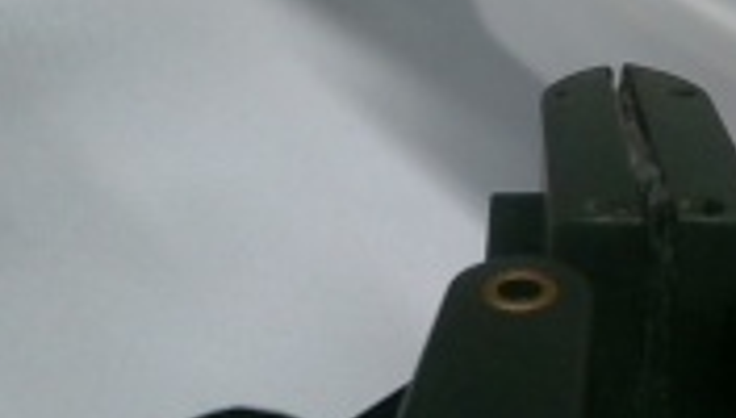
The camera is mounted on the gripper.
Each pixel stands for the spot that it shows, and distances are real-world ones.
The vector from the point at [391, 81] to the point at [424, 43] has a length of 0.5 in.
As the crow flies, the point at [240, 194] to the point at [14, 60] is 3.6 in.
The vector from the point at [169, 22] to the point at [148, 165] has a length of 1.9 in.
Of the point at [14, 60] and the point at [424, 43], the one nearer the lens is the point at [424, 43].
